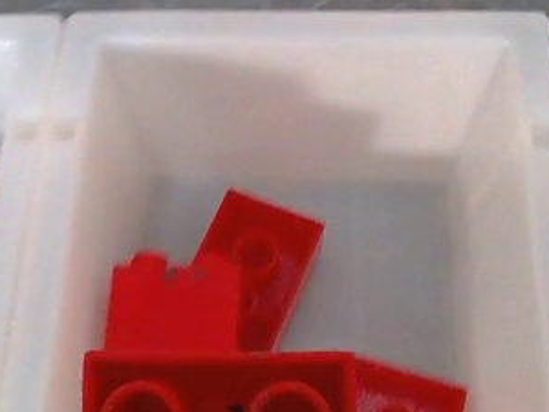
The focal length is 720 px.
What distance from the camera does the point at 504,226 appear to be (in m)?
0.179

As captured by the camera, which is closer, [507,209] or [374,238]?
[507,209]

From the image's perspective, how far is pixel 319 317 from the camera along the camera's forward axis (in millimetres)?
226

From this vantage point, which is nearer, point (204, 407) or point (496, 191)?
point (204, 407)

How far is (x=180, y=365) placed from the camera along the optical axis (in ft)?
0.258

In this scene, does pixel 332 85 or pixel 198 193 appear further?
pixel 198 193

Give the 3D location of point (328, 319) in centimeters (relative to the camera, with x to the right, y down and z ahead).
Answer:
(1.7, 3.6, 22.6)

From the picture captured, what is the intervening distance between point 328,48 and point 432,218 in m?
0.082

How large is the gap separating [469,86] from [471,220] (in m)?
0.043

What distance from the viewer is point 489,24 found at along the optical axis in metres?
0.177

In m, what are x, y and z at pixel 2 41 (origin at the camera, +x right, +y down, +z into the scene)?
(-0.070, -0.042, 0.180)

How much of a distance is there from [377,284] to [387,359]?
0.079 feet

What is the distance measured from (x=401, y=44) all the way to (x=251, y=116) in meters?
0.048

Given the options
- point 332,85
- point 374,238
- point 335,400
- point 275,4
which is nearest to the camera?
point 335,400

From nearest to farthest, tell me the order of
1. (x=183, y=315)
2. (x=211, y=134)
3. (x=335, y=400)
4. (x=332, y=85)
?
(x=335, y=400) < (x=183, y=315) < (x=332, y=85) < (x=211, y=134)

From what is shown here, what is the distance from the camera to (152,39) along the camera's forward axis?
0.583 ft

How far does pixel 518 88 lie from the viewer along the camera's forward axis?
171mm

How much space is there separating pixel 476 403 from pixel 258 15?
0.118 meters

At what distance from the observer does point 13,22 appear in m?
0.182

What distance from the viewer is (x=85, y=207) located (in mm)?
163

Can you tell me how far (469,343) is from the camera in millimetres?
212

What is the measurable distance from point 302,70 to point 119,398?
12.4cm

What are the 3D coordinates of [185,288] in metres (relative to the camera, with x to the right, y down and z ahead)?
(-0.022, 0.020, 0.171)
